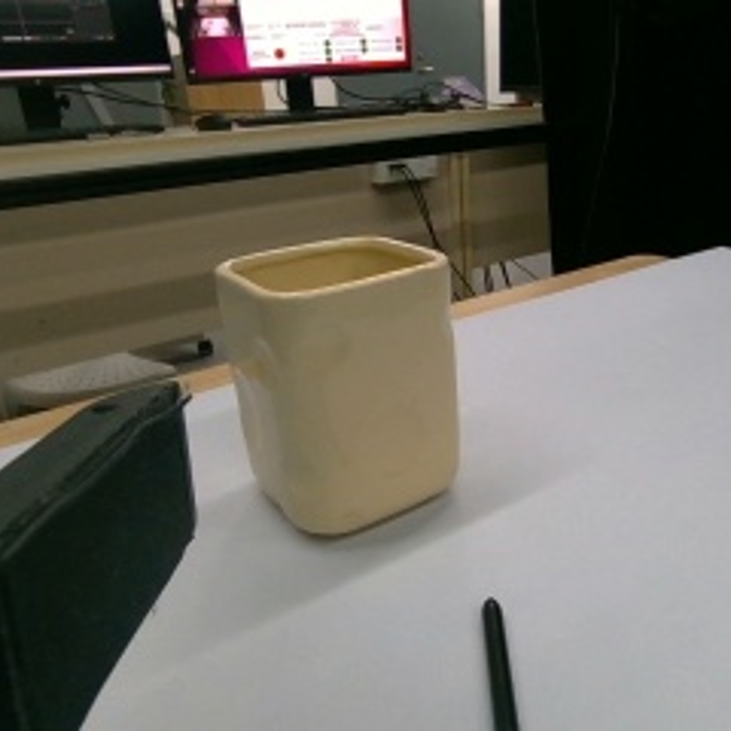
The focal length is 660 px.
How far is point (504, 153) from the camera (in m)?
1.783
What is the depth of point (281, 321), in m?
0.236
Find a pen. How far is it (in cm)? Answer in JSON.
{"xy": [491, 616], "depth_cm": 22.9}
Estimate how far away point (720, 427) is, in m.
0.348
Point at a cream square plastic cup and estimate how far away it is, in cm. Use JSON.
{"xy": [336, 306], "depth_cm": 24.1}
